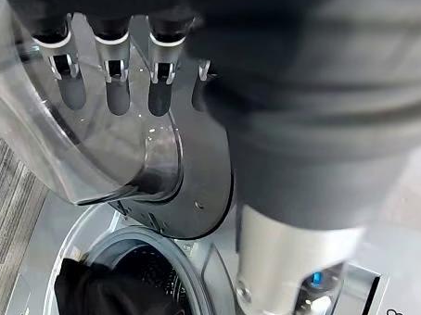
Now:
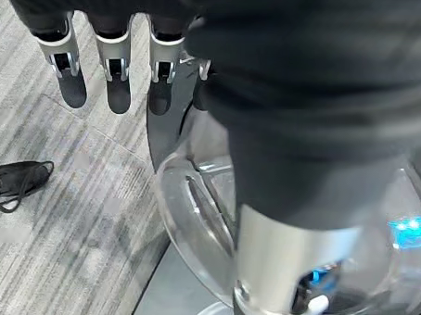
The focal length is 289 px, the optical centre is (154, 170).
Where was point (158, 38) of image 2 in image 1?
on the gripper
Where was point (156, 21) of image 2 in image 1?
on the gripper
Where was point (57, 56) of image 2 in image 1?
on the gripper
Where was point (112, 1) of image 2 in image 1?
on the gripper
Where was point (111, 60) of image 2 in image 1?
on the gripper
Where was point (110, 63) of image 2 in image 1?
on the gripper
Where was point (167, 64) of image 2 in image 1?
on the gripper
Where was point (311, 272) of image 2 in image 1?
on the gripper
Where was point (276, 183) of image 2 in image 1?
on the gripper
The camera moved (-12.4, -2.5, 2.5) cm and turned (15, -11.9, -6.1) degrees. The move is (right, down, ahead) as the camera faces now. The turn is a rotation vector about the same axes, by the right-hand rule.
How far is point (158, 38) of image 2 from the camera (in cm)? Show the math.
In image 1: it moves with the camera, so can't triangulate
Depth by eye ≈ 13.9 cm
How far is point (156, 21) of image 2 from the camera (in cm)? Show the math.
In image 1: it moves with the camera, so can't triangulate
Depth by eye ≈ 12.6 cm
